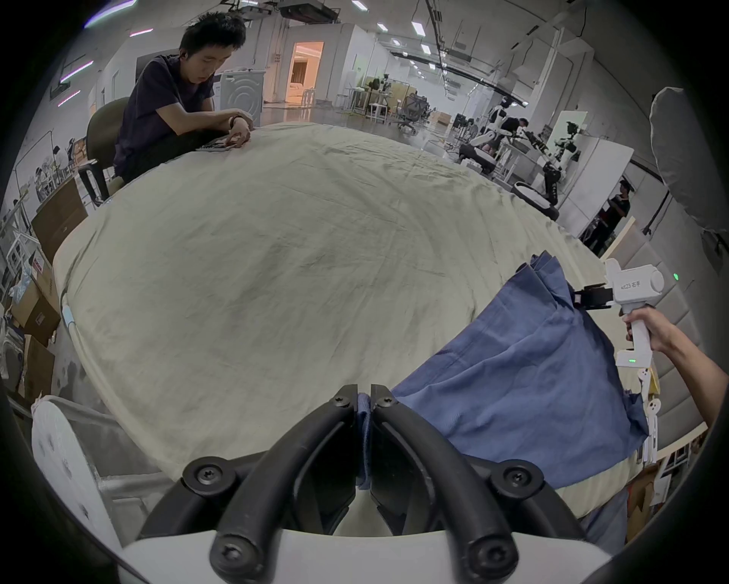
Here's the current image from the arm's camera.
Q1. For the spot at pixel [261, 138] and the spot at pixel [429, 113], which is farther from the camera?
A1. spot at pixel [429, 113]

Q2. What is the distance between the spot at pixel [429, 113] and the spot at pixel [502, 352], measured point to point, in cm? Just the number.
A2. 679.7

Q3. Estimate, in the real 3D scene, the distance from the spot at pixel [389, 217] to the spot at pixel [439, 240]. Report lengths in cm. Just the number.
A3. 9.1

